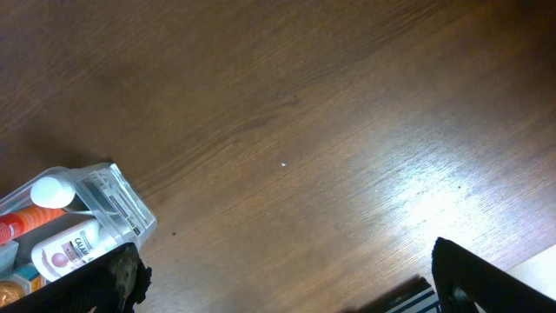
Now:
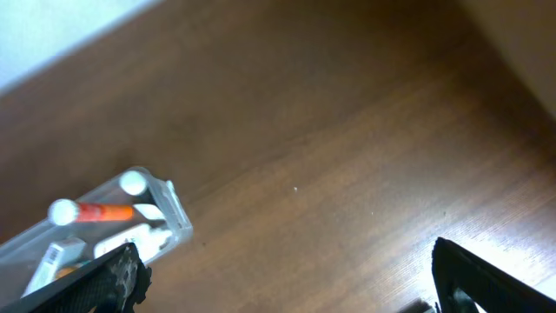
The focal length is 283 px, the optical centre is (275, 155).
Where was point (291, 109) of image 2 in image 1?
[275, 54]
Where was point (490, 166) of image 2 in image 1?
[524, 128]
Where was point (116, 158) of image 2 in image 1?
[30, 132]
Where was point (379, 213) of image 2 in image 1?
[384, 189]
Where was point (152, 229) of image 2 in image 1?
[103, 225]
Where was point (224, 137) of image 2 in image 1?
[182, 98]
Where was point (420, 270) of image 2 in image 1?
[422, 248]
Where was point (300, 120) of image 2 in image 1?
[287, 70]
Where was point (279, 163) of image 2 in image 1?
[260, 131]
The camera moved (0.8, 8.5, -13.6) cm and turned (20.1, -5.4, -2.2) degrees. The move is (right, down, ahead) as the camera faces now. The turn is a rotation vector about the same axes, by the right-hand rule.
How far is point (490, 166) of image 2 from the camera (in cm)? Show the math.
In image 1: (524, 128)
Lens distortion: small
Corrected for the turn = (524, 128) rotated by (-20.1, 5.4, 2.2) degrees = (586, 243)
Parallax in x = 586 - 490 = 96 px
Pixels from centre = 586 - 275 = 311 px
Depth = (focal length * move right - pixels from centre * move ahead) / parallax = (283 * 0.8 - 311 * (-13.6)) / 96 = (226.4 - (-4229.6)) / 96 = 4456 / 96 = 46.4 cm
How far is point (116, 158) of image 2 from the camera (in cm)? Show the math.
In image 1: (30, 132)
Lens distortion: small
Corrected for the turn = (30, 132) rotated by (-20.1, 5.4, 2.2) degrees = (67, 223)
Parallax in y = 223 - 158 = 65 px
Pixels from centre = 223 - 155 = 68 px
Depth = (focal length * move down - pixels from centre * move ahead) / parallax = (283 * 8.5 - 68 * (-13.6)) / 65 = (2405.5 - (-924.8)) / 65 = 3330.3 / 65 = 51.2 cm
